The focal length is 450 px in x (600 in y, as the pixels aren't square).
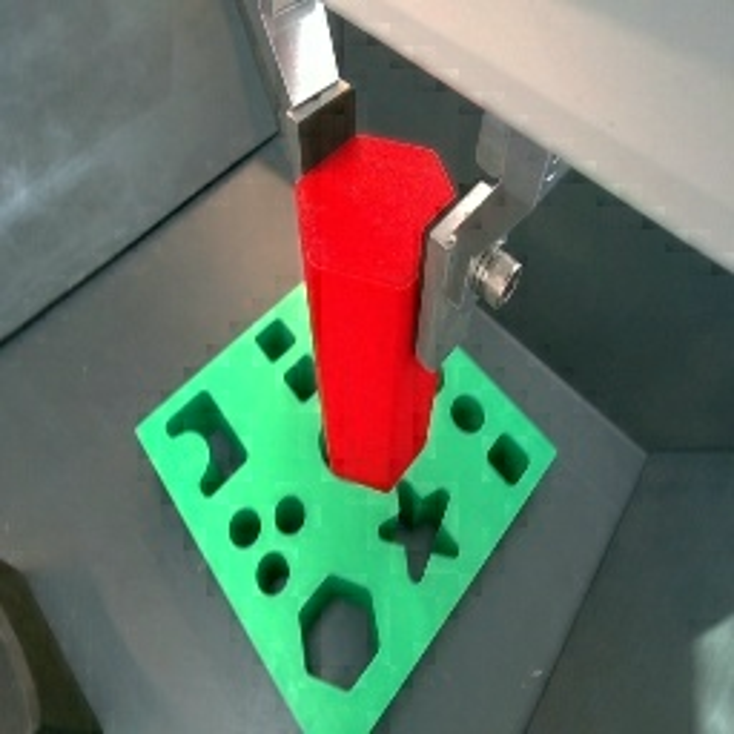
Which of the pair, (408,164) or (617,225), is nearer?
(408,164)

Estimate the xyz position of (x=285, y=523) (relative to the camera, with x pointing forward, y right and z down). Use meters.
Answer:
(0.339, -0.056, 0.089)

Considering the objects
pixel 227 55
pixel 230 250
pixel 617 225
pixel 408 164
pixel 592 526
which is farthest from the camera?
pixel 227 55

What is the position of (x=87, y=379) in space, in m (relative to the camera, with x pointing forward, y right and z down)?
(0.413, -0.252, 0.009)

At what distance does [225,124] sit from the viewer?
20.95 inches

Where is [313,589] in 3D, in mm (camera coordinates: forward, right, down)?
(293, -29, 110)

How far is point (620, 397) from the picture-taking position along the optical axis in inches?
15.51

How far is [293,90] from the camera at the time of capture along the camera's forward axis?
4.87 inches

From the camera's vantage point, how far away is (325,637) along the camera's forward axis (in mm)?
325

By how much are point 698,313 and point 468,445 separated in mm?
182

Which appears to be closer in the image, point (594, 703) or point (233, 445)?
point (594, 703)

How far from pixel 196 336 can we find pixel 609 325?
375 mm

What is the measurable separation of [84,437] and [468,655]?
34.5 centimetres

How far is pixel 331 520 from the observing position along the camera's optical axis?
0.313 metres

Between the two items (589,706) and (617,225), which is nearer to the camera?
(589,706)

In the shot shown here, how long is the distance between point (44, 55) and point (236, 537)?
407mm

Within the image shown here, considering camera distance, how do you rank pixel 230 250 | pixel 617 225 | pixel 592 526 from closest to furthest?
pixel 617 225
pixel 592 526
pixel 230 250

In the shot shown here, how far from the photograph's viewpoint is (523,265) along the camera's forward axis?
1.343 feet

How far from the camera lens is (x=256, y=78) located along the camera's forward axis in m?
0.551

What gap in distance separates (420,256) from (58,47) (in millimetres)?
503

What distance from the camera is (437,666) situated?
0.321 m

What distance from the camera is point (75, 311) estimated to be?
0.446 metres

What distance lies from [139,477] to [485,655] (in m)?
0.296
